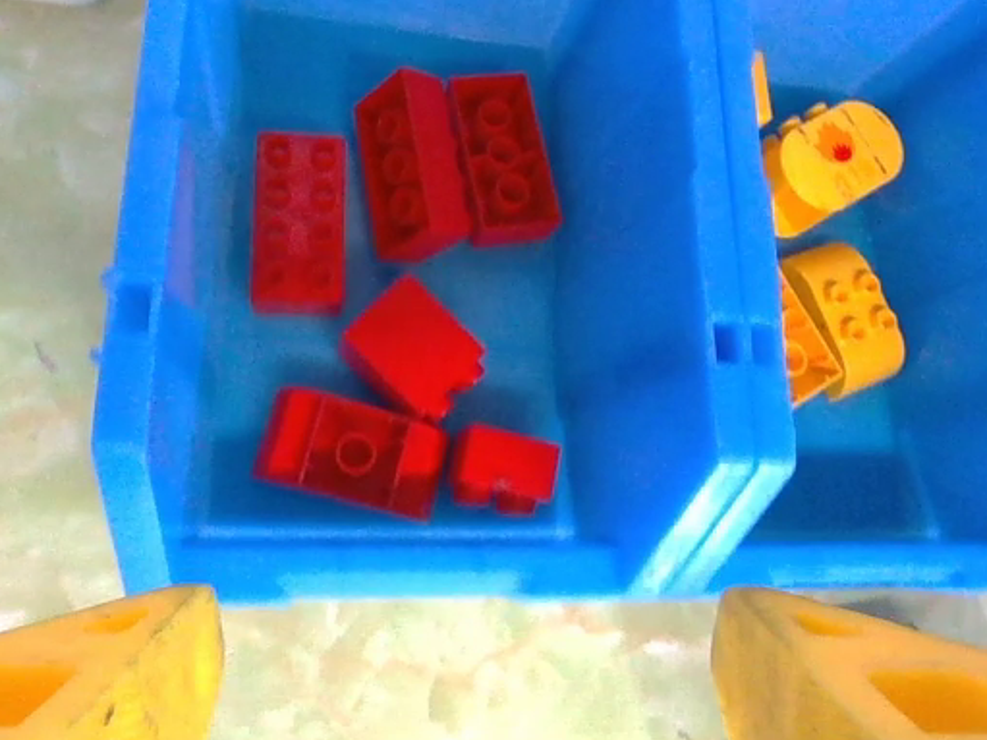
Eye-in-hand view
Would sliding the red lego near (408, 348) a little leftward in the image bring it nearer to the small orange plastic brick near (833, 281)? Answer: no
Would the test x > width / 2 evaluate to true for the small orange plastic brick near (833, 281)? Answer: yes
